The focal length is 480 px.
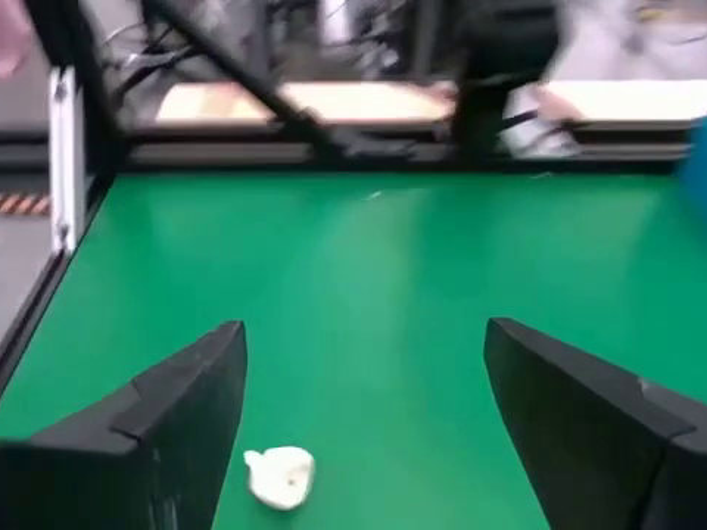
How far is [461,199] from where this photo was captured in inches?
18.15

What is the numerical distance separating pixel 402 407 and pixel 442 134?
292 mm

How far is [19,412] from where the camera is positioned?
29.2cm

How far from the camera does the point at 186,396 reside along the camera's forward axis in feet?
0.244

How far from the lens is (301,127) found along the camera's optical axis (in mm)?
438

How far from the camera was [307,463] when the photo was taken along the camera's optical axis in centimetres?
26.8

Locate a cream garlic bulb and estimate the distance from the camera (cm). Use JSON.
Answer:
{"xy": [282, 476], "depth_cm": 26.2}

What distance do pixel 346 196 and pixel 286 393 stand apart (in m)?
0.214

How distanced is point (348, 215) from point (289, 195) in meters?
0.063

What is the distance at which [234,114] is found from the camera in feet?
1.757

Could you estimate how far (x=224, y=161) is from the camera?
470 millimetres

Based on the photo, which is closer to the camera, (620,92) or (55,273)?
(55,273)

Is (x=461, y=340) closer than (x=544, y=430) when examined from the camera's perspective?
No

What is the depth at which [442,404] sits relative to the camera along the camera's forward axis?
0.313 m

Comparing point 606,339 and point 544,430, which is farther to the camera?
point 606,339

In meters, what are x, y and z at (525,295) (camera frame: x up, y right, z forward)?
(-0.023, 0.132, 0.382)

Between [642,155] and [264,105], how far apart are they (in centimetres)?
36.8

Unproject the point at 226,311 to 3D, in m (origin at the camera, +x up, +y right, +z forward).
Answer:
(-0.035, -0.097, 0.357)
